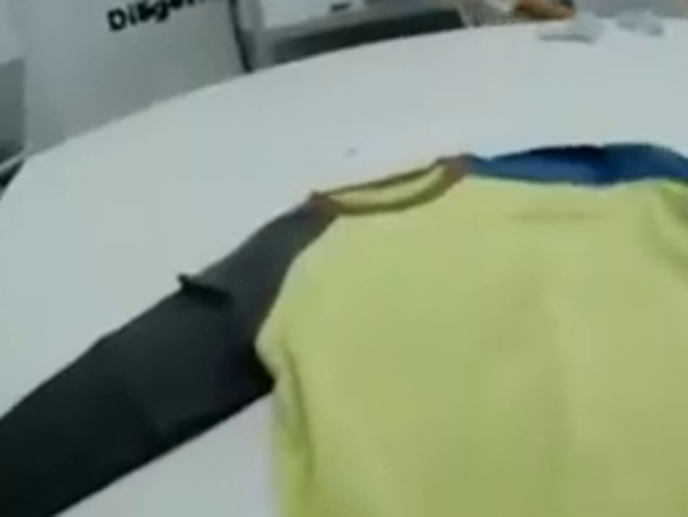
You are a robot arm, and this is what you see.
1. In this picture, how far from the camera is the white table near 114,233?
roughly 526 mm
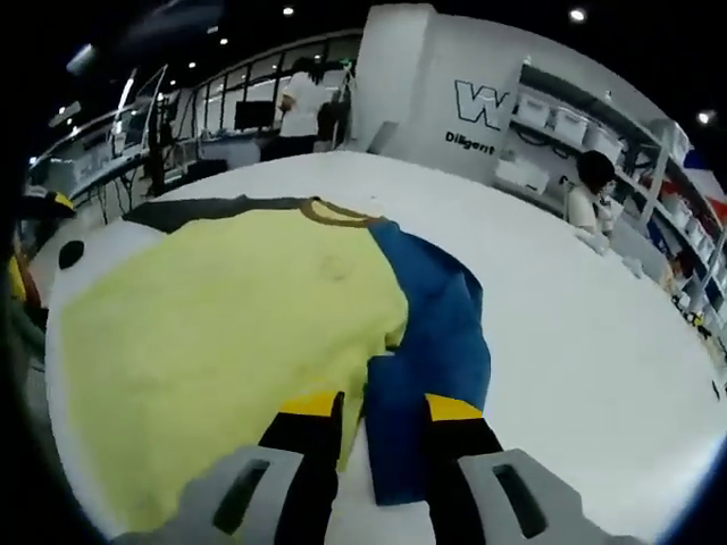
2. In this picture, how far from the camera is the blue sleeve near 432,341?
roughly 154 mm
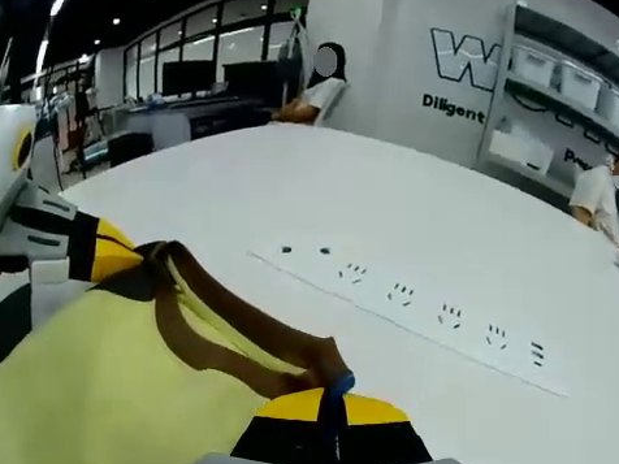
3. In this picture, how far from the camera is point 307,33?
roughly 1887 mm
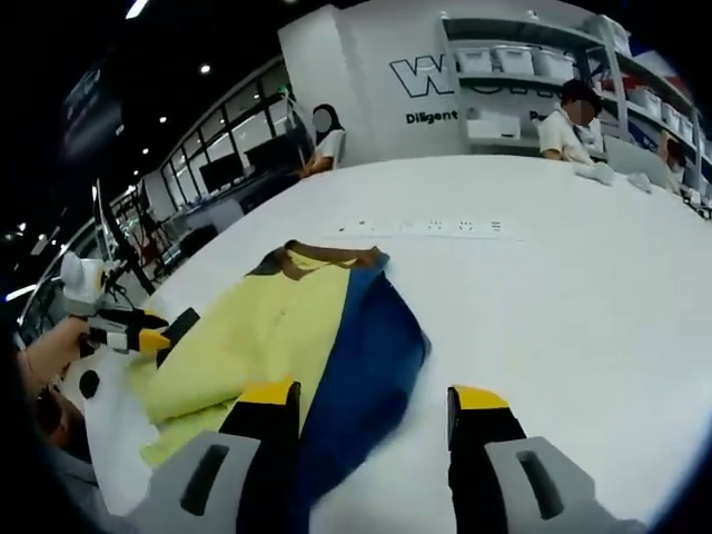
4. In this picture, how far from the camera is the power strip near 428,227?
roughly 312 mm
